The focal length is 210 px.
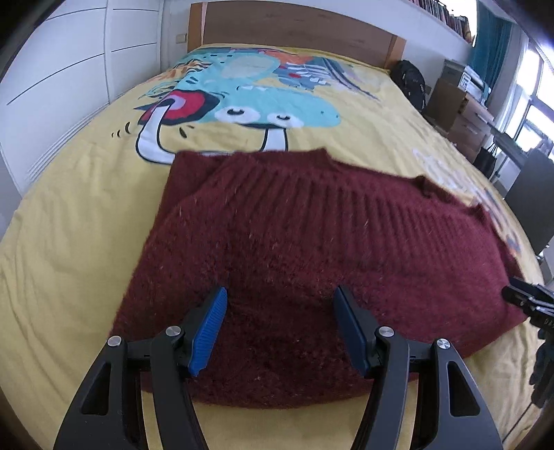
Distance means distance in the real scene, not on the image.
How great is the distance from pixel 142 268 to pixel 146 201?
0.115 m

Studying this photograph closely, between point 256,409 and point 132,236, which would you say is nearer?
point 256,409

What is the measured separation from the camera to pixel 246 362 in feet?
0.333

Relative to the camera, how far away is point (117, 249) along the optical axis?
0.164 metres

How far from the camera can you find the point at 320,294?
0.123 meters

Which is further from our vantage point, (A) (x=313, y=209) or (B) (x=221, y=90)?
(B) (x=221, y=90)

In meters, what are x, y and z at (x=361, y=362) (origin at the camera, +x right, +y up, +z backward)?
(0.031, -0.049, -0.064)

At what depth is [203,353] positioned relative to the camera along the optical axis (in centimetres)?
7.2

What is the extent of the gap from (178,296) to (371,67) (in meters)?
1.689

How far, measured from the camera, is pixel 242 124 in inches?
13.20

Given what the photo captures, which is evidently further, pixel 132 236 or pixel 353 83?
pixel 353 83

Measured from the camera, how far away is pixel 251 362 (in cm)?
10.2

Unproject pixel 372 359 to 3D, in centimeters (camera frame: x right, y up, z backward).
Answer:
(3.4, -4.6, -6.2)

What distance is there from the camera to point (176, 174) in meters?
0.185

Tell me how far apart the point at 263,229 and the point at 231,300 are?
5.5cm

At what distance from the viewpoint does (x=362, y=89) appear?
0.786 meters

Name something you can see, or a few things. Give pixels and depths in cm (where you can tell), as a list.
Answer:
- folded maroon knitted sweater (312, 242): 14.8 cm
- wooden headboard (294, 32)

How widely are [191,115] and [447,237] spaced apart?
0.458 meters
